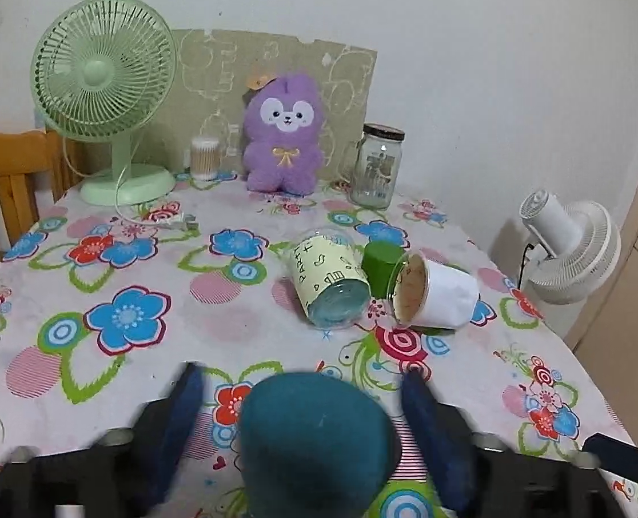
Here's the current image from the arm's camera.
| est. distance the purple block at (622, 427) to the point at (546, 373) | Purple block not visible. |
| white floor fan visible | YES. |
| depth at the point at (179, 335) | 11.2 in. |
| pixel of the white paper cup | (439, 291) |
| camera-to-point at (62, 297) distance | 11.5 in. |
